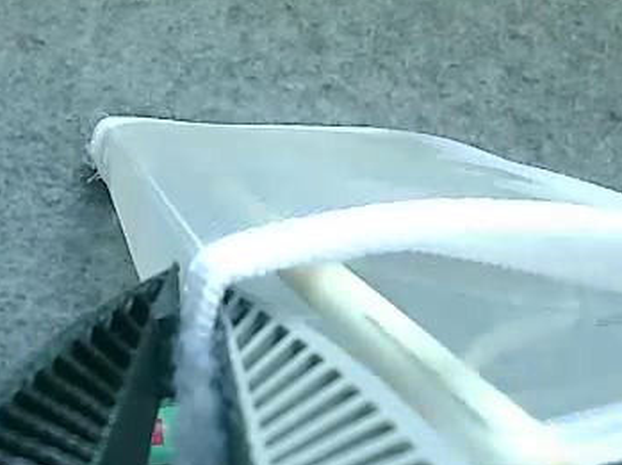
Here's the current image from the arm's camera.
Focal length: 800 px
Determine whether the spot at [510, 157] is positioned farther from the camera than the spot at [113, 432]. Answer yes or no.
yes

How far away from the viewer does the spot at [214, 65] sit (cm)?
32.4 centimetres, roughly.

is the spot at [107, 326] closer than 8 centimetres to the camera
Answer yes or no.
no

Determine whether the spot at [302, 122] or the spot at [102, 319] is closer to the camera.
Should be the spot at [102, 319].

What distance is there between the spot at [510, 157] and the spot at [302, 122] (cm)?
8.8 centimetres or so.

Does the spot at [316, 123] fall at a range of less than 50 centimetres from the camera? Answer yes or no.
yes

